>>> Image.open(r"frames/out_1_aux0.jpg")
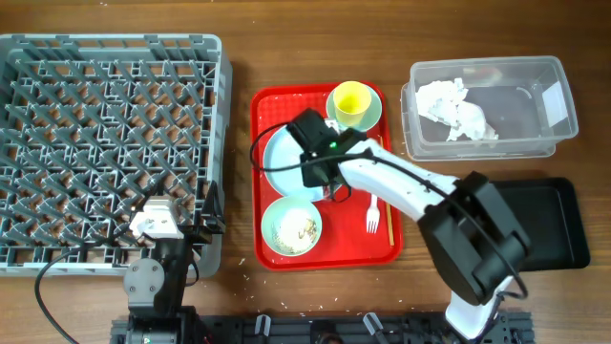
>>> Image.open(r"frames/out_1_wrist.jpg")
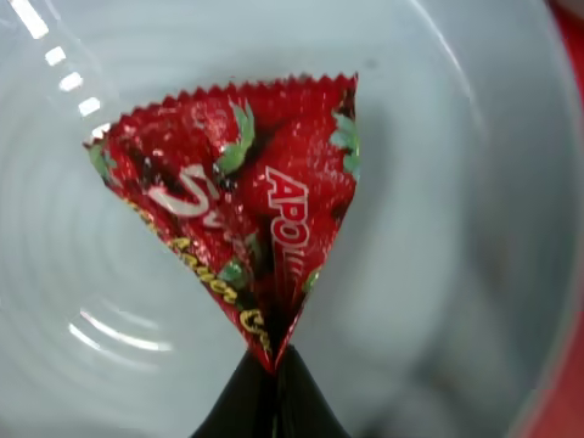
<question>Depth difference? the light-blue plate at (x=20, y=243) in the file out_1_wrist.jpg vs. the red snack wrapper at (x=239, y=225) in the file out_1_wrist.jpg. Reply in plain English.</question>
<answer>The additional distance from the camera to the light-blue plate at (x=20, y=243) in the file out_1_wrist.jpg, beyond the red snack wrapper at (x=239, y=225) in the file out_1_wrist.jpg, is 22 mm.</answer>
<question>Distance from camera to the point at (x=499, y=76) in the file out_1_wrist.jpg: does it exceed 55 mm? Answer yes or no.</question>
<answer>Yes.</answer>
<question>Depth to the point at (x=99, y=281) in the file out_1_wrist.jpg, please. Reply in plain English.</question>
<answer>The range from the camera to the point at (x=99, y=281) in the file out_1_wrist.jpg is 104 mm.</answer>
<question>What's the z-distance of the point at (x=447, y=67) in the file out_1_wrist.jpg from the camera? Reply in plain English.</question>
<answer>In camera coordinates, the point at (x=447, y=67) in the file out_1_wrist.jpg has a depth of 91 mm.</answer>
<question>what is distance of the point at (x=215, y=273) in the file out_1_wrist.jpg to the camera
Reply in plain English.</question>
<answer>The picture puts the point at (x=215, y=273) in the file out_1_wrist.jpg at a depth of 80 mm.</answer>
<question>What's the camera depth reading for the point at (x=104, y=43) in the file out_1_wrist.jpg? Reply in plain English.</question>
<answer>In camera coordinates, the point at (x=104, y=43) in the file out_1_wrist.jpg has a depth of 91 mm.</answer>
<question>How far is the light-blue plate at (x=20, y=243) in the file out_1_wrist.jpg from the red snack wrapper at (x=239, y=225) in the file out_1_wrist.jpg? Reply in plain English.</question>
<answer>The Euclidean distance from the light-blue plate at (x=20, y=243) in the file out_1_wrist.jpg to the red snack wrapper at (x=239, y=225) in the file out_1_wrist.jpg measures 66 mm.</answer>
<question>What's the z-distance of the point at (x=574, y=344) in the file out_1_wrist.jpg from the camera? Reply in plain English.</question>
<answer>The range from the camera to the point at (x=574, y=344) in the file out_1_wrist.jpg is 110 mm.</answer>
